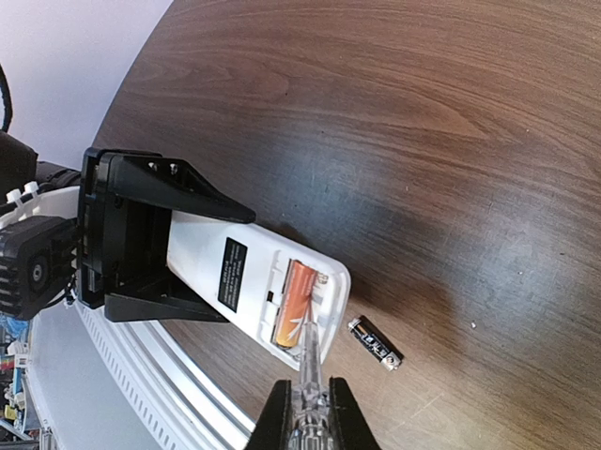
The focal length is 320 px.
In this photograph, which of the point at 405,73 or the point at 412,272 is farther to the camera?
the point at 405,73

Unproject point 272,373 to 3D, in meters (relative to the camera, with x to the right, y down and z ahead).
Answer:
(-0.025, 0.115, 0.225)

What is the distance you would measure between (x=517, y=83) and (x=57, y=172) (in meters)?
0.334

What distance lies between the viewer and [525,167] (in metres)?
0.168

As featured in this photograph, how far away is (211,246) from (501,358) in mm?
181

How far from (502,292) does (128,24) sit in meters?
0.714

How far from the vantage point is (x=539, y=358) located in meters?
0.141

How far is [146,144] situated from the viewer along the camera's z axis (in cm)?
38.6

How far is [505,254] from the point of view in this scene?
0.166 metres

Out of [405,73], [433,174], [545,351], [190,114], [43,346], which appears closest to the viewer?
[545,351]

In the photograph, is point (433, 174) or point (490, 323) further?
point (433, 174)

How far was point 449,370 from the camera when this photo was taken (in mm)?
167

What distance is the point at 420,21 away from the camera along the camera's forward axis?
0.225 meters

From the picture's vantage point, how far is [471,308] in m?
0.169

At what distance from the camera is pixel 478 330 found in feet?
0.539

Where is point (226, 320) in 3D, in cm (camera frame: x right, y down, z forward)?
(-4.3, 5.4, 16.7)

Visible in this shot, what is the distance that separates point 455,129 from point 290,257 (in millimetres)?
147
